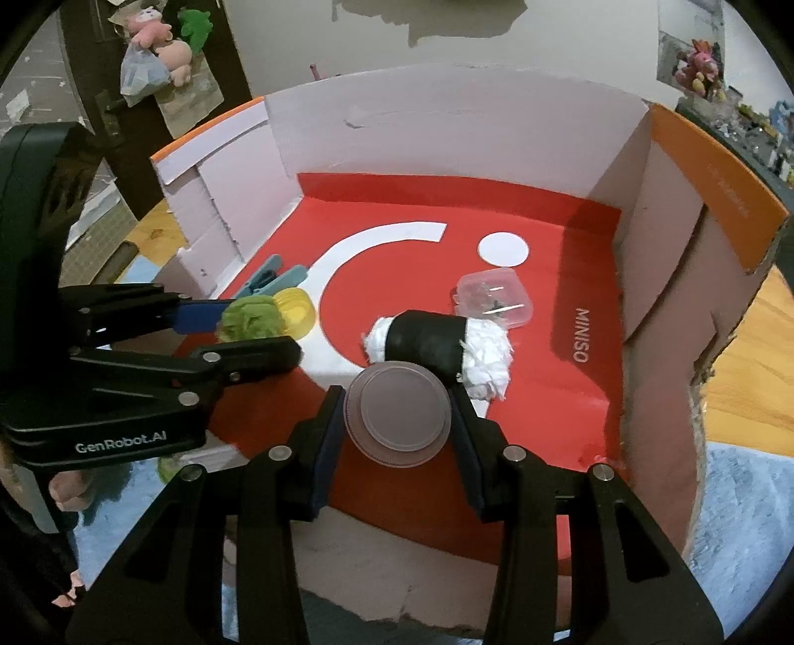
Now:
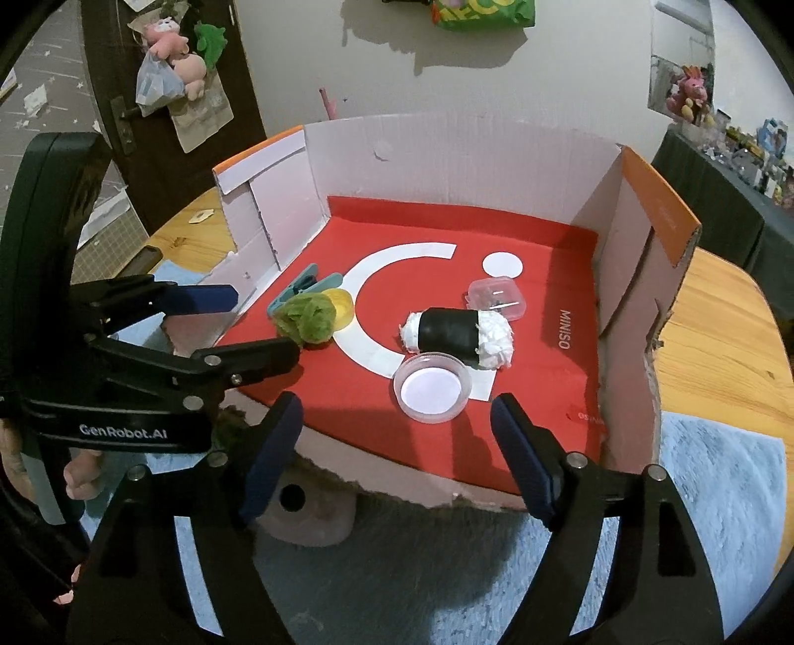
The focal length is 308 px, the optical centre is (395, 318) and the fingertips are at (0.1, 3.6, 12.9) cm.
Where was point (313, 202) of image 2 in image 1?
[282, 181]
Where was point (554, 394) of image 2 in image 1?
[564, 426]
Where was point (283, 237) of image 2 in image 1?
[246, 224]
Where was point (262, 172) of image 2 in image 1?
[213, 154]
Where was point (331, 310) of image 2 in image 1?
[275, 316]
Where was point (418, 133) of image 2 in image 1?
[394, 92]
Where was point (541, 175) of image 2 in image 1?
[549, 136]
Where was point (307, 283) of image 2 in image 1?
[265, 279]
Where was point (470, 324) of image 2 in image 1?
[453, 339]
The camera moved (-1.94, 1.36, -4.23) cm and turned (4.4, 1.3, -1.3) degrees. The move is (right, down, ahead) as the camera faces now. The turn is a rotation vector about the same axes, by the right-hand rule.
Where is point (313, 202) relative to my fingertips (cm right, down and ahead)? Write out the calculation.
Match in image 1: (282, 181)
Lens distortion: too large to triangulate
Depth ≈ 27.7 cm
Right of the camera ≈ -8.0 cm
Down from the camera ≈ -11.4 cm
Offset = (right, down, depth) − fingertips = (-8.0, -11.4, 27.7) − (0.1, 3.6, 12.9) = (-8.1, -15.0, 14.8) cm
Between the fingers? no
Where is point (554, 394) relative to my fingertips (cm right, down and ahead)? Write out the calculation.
Match in image 1: (564, 426)
Lens distortion: too large to triangulate
Depth ≈ 14.7 cm
Right of the camera ≈ 8.6 cm
Down from the camera ≈ 4.1 cm
Offset = (right, down, depth) − fingertips = (8.6, 4.1, 14.7) − (0.1, 3.6, 12.9) = (8.5, 0.5, 1.8) cm
Between the fingers? no
